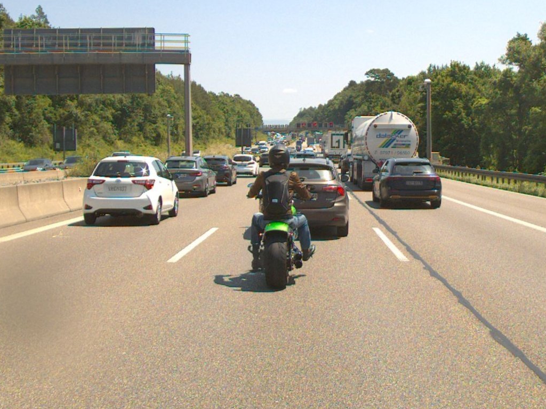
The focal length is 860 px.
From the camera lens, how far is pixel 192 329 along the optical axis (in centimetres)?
790

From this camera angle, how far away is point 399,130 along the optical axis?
3724 cm

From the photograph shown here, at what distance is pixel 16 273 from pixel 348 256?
490cm

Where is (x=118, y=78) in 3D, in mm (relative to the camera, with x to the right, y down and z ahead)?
(-9880, -7739, 55775)

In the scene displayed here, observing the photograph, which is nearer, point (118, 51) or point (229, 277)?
point (229, 277)

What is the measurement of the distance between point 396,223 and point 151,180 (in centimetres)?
568

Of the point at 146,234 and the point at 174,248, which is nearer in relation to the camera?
the point at 174,248

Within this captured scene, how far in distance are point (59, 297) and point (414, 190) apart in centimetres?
1685

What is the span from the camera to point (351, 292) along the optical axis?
32.8 feet

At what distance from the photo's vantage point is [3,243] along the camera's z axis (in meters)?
15.8

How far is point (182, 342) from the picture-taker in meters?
7.36

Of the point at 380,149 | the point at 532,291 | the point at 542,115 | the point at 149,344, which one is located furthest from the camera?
the point at 542,115

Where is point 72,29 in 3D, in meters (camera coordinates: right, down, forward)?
(-12.77, -10.68, 55.63)

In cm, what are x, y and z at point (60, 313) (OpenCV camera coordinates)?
(-210, 103, 880)

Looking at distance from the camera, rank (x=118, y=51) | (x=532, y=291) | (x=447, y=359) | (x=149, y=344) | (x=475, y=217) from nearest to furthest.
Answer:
1. (x=447, y=359)
2. (x=149, y=344)
3. (x=532, y=291)
4. (x=475, y=217)
5. (x=118, y=51)

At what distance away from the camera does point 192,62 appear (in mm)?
55254

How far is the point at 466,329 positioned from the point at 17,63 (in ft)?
167

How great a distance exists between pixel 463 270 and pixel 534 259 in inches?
71.0

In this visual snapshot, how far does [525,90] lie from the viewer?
74785 millimetres

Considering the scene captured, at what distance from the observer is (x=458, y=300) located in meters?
9.43

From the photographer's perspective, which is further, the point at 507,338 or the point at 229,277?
the point at 229,277

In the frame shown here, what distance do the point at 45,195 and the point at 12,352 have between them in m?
15.2

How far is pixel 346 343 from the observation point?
735 cm
